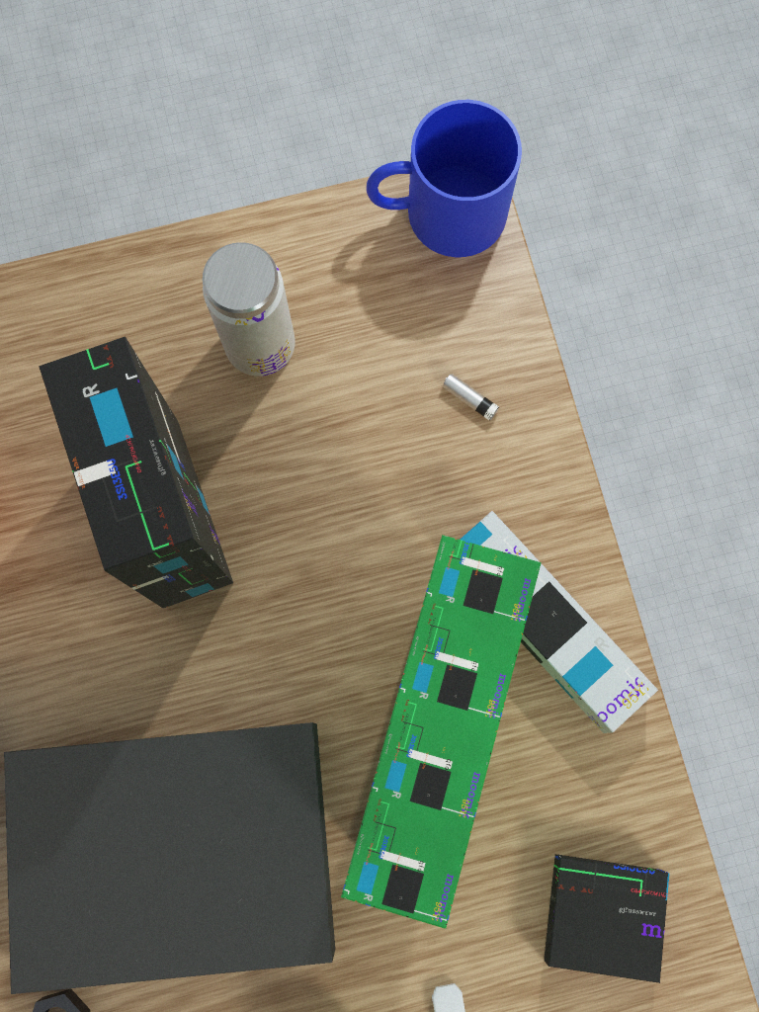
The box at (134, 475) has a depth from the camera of 76.8 cm.
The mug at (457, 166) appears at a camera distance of 103.6 cm.
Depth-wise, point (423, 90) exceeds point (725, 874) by 26.9 cm.
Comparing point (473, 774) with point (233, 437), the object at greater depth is point (233, 437).
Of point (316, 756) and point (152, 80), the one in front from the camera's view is point (316, 756).
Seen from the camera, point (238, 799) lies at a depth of 87.2 cm.
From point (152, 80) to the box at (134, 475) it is 150.2 cm.
